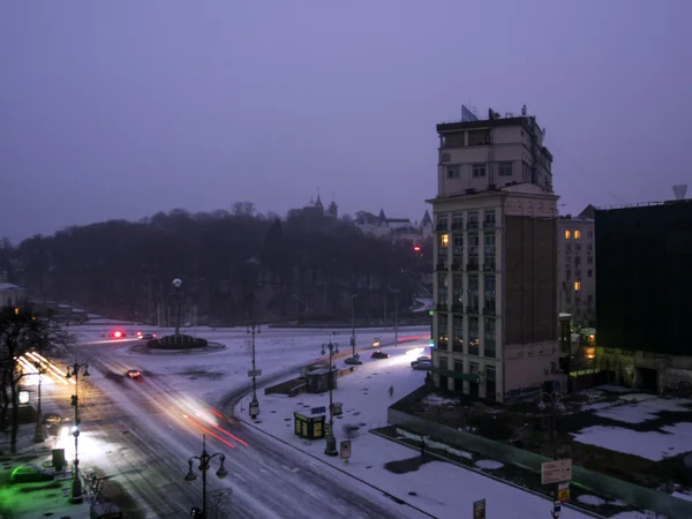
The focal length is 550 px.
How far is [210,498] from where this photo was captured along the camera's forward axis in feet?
75.7

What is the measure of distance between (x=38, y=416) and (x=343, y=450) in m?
18.5

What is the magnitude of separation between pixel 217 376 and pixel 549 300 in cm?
3014

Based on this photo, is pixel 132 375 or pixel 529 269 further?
pixel 132 375

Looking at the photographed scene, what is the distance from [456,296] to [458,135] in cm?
1354

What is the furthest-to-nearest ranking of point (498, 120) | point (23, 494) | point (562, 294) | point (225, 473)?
point (562, 294), point (498, 120), point (23, 494), point (225, 473)

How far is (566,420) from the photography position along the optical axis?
34.1m

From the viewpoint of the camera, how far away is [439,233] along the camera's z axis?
45156mm

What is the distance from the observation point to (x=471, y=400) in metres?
40.1

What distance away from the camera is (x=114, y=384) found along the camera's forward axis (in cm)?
4762

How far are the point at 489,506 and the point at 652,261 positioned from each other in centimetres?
3292

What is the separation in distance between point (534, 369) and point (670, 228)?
1652 cm

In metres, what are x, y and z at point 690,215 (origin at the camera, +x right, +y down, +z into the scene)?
(27.04, -3.49, 43.34)

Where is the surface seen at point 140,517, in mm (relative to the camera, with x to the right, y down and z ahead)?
(-8022, 10044, 21500)

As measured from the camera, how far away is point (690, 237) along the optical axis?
4341 centimetres

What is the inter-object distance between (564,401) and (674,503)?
18630mm

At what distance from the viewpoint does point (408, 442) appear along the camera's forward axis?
3100cm

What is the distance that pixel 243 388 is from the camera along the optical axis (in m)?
46.7

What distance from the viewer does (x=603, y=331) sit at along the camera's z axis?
49438mm

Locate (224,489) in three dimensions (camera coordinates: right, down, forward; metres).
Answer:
(-5.34, 10.11, 24.23)

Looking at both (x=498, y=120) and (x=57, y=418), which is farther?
(x=498, y=120)

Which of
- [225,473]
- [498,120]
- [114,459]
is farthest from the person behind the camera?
[498,120]
